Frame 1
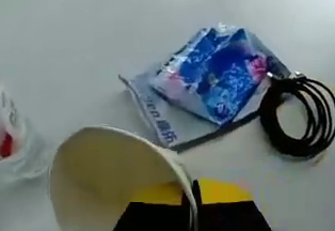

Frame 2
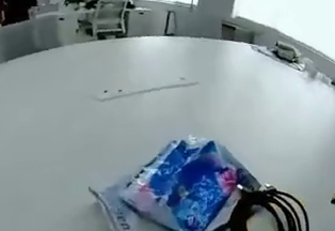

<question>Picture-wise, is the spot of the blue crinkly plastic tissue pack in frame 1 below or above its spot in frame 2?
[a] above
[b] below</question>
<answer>a</answer>
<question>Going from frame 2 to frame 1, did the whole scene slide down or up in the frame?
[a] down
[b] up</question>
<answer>b</answer>
